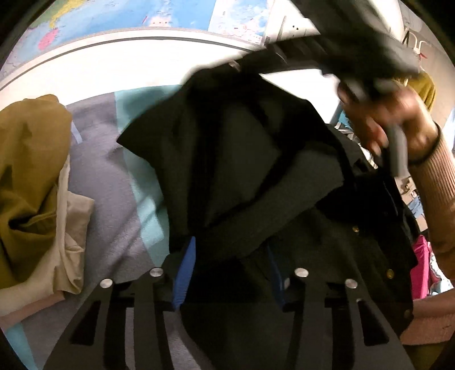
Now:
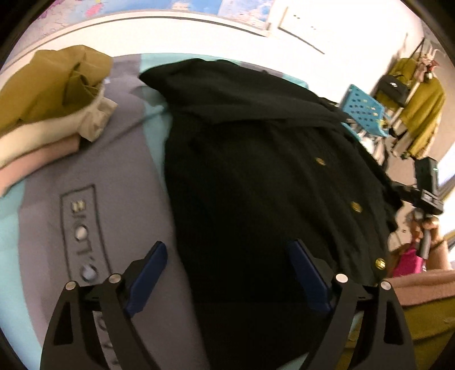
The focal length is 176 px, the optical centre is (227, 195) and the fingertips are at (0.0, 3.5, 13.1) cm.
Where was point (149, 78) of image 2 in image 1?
[128, 145]
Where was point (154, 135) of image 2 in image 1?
[158, 252]
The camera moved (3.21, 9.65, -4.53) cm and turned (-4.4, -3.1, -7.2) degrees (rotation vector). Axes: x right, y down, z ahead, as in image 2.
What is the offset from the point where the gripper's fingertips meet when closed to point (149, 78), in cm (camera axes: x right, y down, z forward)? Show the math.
Same point in image 1: (128, 145)
Lens distortion: too large to triangulate
Depth ≈ 19.5 cm
Right of the camera ≈ -11.3 cm
Down from the camera ≈ -16.8 cm
From the fingertips = (right, down, depth) - fingertips = (-11.3, -16.8, 19.5) - (0.0, 3.5, 13.1) = (-11.3, -20.3, 6.4) cm
Would closing now pinch that exact spot? no
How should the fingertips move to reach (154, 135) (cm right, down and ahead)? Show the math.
Same point in image 1: (158, 252)
Lens distortion: too large to triangulate
Depth ≈ 18.0 cm
Right of the camera ≈ -8.3 cm
Down from the camera ≈ -6.8 cm
From the fingertips = (right, down, depth) - fingertips = (-8.3, -6.8, 18.0) - (0.0, 3.5, 13.1) = (-8.3, -10.3, 4.9) cm
Would closing now pinch that exact spot? no
